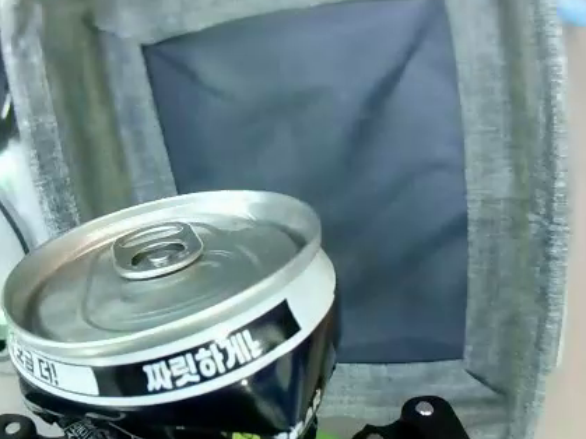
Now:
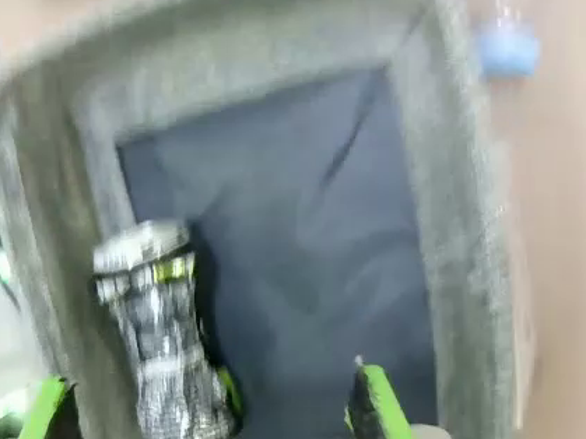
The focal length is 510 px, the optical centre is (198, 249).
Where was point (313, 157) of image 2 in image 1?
[361, 76]
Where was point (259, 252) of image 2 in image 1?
[295, 169]
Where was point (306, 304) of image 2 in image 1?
[341, 225]
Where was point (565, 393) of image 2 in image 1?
[577, 331]
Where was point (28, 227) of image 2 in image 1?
[53, 137]
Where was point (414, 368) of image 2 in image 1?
[442, 296]
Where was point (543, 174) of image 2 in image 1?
[581, 120]
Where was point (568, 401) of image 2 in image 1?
[578, 339]
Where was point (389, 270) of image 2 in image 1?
[428, 197]
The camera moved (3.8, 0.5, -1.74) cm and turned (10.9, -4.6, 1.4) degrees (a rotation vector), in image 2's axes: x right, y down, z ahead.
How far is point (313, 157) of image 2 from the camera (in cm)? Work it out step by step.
Same point in image 1: (361, 76)
Lens distortion: too large to triangulate
Depth by eye ≈ 25.4 cm
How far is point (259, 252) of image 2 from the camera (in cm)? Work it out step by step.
Same point in image 1: (295, 169)
Lens distortion: small
Without the rotation = (295, 169) rotated by (-10.9, 4.6, -1.4) degrees = (336, 263)
Shift in x = 336 - 259 = 77 px
Pixels from centre = 336 - 198 = 138 px
Depth = (focal length * move right - pixels from centre * move ahead) / shift = (510 * 3.8 - 138 * (-1.74)) / 77 = (1938 - (-240.12)) / 77 = 2178.12 / 77 = 28.3 cm
